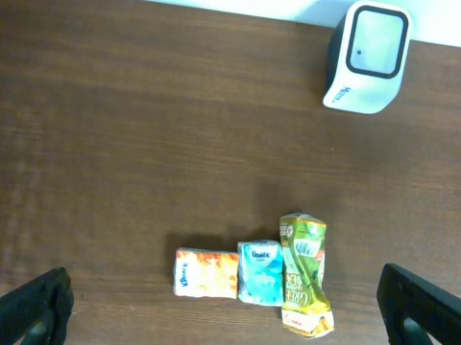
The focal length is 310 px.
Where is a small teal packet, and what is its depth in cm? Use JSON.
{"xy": [261, 260], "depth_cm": 36.9}
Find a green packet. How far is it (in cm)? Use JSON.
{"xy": [306, 308], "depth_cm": 34.9}
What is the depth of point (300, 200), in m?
0.42
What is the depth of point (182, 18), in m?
0.47
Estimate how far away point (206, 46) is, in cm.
46.3
